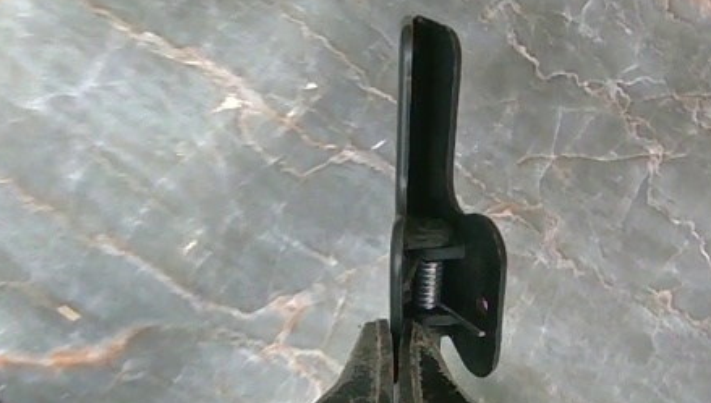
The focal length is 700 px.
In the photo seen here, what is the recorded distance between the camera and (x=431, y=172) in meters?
0.144

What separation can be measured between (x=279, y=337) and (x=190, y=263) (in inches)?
1.64

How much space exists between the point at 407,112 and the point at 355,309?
12.1 cm

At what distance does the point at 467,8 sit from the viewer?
0.695 ft

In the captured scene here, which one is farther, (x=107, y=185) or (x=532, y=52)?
(x=107, y=185)

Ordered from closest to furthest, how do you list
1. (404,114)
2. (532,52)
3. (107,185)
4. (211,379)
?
(404,114), (532,52), (107,185), (211,379)

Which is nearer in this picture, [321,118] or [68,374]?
[321,118]

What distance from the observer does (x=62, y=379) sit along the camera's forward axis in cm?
26.6

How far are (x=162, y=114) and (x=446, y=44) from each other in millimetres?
119

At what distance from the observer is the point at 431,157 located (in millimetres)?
144

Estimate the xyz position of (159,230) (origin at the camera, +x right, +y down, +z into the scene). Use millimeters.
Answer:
(-66, 10, 243)

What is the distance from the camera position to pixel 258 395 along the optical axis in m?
0.264

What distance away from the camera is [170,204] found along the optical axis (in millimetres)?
239

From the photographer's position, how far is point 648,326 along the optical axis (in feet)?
0.806

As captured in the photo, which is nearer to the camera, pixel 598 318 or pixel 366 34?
pixel 366 34

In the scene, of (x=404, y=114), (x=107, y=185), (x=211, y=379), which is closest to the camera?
(x=404, y=114)

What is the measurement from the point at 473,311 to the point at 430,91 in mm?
46

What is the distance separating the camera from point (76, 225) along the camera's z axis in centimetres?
24.4

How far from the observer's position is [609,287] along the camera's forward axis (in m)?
0.241

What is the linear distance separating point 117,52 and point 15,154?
0.050 m

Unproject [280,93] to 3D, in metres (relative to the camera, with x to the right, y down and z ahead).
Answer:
(-0.023, -0.033, 0.224)

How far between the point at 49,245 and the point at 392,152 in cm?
12.2

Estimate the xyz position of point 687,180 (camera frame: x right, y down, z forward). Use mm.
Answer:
(111, -7, 226)
